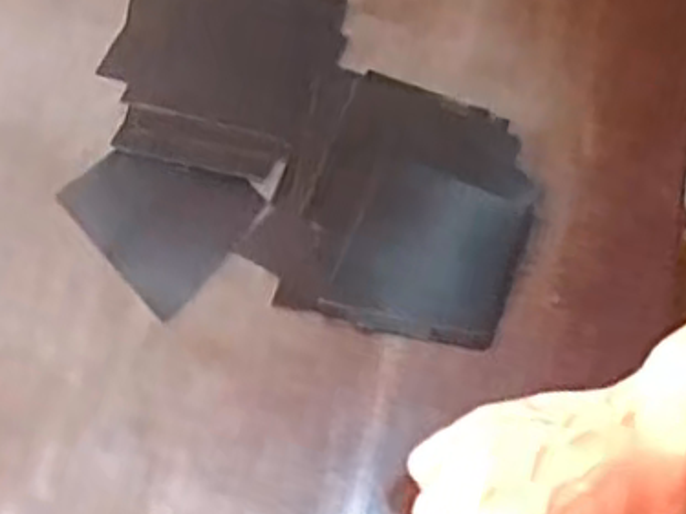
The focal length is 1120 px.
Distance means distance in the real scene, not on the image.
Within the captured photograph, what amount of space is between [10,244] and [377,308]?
20.6 centimetres

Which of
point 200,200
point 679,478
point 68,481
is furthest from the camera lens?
point 200,200

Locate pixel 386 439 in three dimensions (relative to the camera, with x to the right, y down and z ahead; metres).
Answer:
(0.022, 0.095, 0.581)

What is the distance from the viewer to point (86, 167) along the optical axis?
63.0 centimetres

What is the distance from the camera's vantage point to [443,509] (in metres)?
0.500

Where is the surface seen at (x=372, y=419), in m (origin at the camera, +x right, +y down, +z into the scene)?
(0.015, 0.085, 0.585)

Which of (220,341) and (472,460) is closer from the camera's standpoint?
(472,460)

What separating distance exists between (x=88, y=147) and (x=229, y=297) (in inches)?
4.87

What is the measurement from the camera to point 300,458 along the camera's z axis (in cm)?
57.5

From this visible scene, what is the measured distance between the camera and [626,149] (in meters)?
0.658

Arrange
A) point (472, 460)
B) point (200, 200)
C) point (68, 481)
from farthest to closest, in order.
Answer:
point (200, 200), point (68, 481), point (472, 460)

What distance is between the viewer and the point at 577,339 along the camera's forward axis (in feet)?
1.983

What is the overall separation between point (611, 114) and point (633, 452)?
0.269m

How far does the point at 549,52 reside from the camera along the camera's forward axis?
67.7cm

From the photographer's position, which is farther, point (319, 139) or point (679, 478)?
point (319, 139)

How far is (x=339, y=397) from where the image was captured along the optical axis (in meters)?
0.588

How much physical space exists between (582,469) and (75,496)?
250 mm

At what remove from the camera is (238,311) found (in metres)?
0.600

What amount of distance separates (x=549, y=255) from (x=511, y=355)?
0.064 m

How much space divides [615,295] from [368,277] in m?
0.134

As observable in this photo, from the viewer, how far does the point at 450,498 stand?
0.498m

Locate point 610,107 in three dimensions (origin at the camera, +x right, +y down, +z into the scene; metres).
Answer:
(0.158, -0.089, 0.668)

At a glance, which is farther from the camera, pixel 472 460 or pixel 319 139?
pixel 319 139
